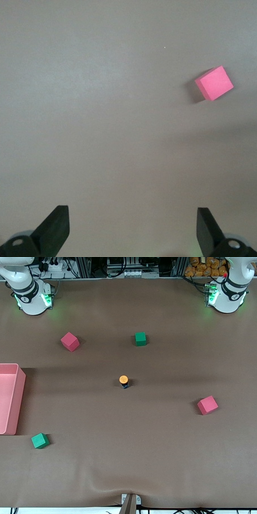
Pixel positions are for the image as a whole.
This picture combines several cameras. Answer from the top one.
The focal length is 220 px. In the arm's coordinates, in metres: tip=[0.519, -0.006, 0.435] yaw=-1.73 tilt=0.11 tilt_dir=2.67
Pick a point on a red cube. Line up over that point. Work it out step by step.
Red cube: at (214, 82)
Going straight down, the gripper lands at: (148, 129)
Error right in the image ≈ 0.159 m
Error up in the image ≈ 0.117 m
Image right, in the arm's axes = (cos(yaw), sin(yaw)) = (cos(-1.73), sin(-1.73)) = (-0.159, -0.987)
Image up, in the arm's axes = (-sin(yaw), cos(yaw)) = (0.987, -0.159)
Move = error right × image right + error up × image up = 0.159 × (-0.159, -0.987) + 0.117 × (0.987, -0.159) = (0.090, -0.176) m
New position = tip + move = (0.519, -0.006) + (0.090, -0.176) = (0.609, -0.182) m
Distance to move = √(0.090² + (-0.176)²) = 0.198 m
Lined up to begin with (within 0.02 m)? 0.198 ≥ 0.02, so no
